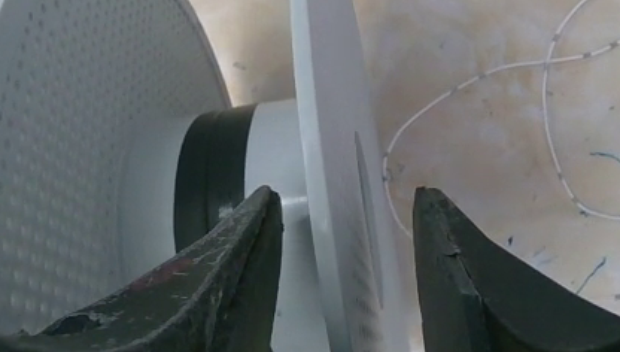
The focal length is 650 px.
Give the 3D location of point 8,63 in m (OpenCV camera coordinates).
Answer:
(-0.061, -0.023, 0.134)

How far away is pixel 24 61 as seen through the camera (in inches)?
5.51

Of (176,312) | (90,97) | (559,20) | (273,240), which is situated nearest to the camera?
(176,312)

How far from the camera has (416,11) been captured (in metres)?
0.292

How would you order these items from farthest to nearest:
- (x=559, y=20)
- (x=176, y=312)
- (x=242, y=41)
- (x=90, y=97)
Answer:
1. (x=242, y=41)
2. (x=559, y=20)
3. (x=90, y=97)
4. (x=176, y=312)

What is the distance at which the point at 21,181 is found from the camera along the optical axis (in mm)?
136

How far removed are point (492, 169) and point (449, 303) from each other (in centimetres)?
21.0

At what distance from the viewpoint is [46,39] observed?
147mm

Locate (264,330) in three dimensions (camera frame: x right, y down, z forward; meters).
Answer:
(-0.008, 0.027, 0.120)

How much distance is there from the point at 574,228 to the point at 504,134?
2.09 inches

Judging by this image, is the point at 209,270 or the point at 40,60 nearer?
the point at 209,270

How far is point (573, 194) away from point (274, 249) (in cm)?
19.9

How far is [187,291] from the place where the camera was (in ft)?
0.296

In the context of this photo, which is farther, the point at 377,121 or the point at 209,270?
the point at 377,121

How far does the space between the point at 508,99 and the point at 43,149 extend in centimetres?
20.9

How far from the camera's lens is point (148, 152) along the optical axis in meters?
0.184

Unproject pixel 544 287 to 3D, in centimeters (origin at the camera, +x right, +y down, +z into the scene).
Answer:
(3.3, 1.5, 8.9)

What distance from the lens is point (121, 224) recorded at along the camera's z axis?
17.4 centimetres

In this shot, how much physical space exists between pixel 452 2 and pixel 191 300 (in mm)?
239

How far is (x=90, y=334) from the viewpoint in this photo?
7.3 cm

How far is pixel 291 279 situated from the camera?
0.167 metres

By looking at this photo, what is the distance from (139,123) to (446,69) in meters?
0.156

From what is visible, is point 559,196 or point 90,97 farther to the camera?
point 559,196
